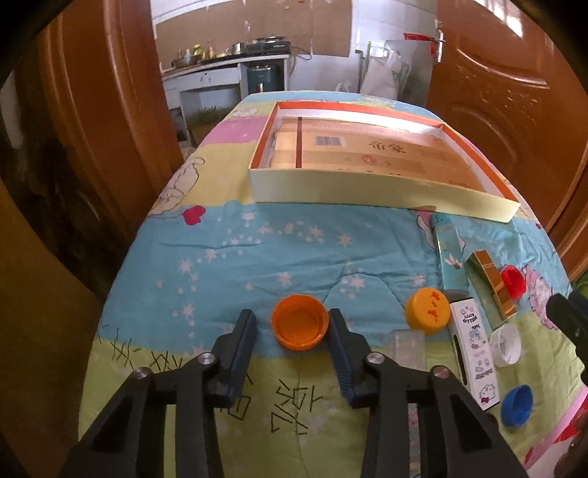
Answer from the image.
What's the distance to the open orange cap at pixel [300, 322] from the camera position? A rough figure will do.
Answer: about 12 centimeters
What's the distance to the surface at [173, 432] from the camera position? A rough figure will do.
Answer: about 8 centimeters
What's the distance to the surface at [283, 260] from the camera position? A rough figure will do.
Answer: about 15 centimeters
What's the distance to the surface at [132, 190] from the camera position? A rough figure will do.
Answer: about 17 centimeters
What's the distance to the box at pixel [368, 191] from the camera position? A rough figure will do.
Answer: about 17 centimeters
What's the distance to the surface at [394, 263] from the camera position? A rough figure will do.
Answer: about 15 centimeters
